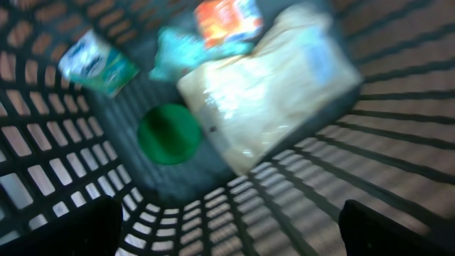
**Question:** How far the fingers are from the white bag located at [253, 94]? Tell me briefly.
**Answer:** The fingertips are 8.4in from the white bag.

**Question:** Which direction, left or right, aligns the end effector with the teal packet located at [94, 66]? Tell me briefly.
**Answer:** Left, that's it.

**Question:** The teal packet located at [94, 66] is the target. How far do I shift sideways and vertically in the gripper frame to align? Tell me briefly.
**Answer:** Go 5.7in to the left and 0.9in up.

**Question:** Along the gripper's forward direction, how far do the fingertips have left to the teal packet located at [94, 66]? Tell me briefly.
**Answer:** About 7.1in, forward only.

